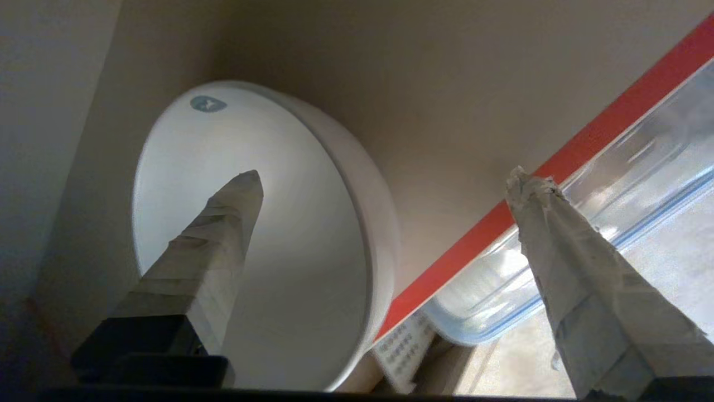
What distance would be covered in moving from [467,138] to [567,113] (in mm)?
36

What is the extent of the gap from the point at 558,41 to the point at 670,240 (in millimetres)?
534

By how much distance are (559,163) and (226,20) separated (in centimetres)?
18.4

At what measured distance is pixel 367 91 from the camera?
0.163m

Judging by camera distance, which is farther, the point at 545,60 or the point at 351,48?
the point at 351,48

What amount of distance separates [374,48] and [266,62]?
0.064 m

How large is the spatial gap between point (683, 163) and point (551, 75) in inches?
8.55

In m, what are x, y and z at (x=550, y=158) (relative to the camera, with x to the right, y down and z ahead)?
(0.071, -0.016, 0.132)

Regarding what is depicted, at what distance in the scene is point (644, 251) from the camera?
515mm

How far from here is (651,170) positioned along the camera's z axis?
27.7 centimetres

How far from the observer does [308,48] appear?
0.579ft

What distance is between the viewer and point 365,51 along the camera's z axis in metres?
0.162

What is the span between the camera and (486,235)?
0.146 metres

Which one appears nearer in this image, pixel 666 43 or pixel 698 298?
pixel 666 43

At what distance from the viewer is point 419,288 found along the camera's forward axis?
0.540 feet

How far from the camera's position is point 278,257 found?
195mm

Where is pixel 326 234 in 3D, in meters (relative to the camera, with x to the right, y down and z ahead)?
(-0.017, 0.017, 0.184)

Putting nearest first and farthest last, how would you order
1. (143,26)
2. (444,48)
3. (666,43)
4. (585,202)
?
1. (666,43)
2. (444,48)
3. (143,26)
4. (585,202)

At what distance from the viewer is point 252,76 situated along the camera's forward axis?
19.5 cm

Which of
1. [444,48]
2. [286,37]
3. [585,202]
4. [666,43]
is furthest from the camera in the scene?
[585,202]

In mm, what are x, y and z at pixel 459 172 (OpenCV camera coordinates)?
(41, -12, 148)

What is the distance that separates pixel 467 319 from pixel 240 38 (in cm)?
31.1

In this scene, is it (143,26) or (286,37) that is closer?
(286,37)
